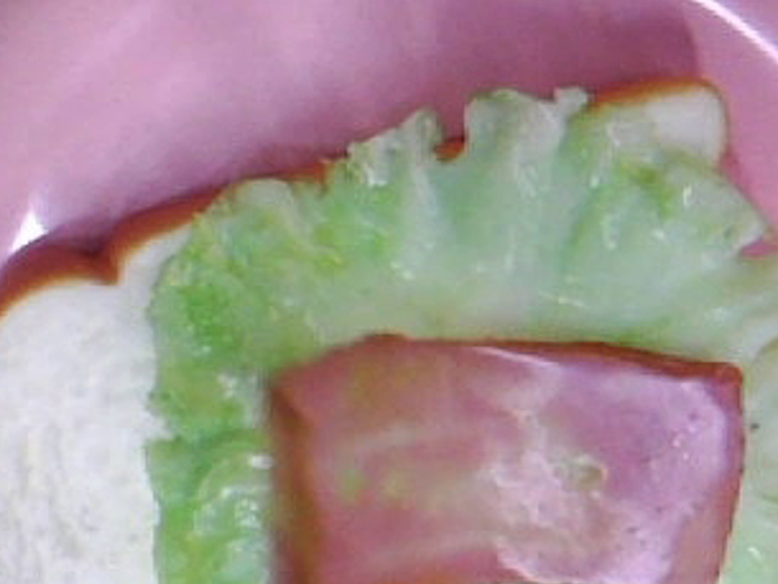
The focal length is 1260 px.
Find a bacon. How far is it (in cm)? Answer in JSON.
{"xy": [442, 465], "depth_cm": 19.4}
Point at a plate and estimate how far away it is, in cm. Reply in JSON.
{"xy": [243, 1], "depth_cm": 19.6}
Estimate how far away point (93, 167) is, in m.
0.204
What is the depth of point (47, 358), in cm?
19.7
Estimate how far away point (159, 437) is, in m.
0.201
